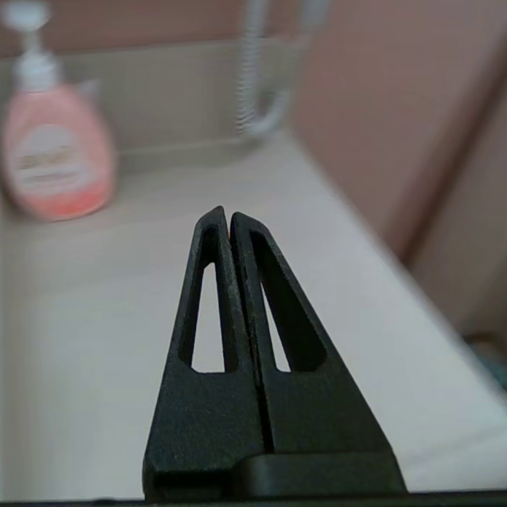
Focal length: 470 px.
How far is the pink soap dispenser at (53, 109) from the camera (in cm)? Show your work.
True size ~ 8.3 cm
Endpoints: (5, 110), (99, 109)
Size in pixels = sqrt((99 - 5)**2 + (110 - 109)**2) = 94 px
Depth = focal length * true size / size in pixels = 470 * 8.3 / 94 = 41.5 cm
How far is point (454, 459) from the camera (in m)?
0.338
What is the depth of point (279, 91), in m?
0.563
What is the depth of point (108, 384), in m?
0.378
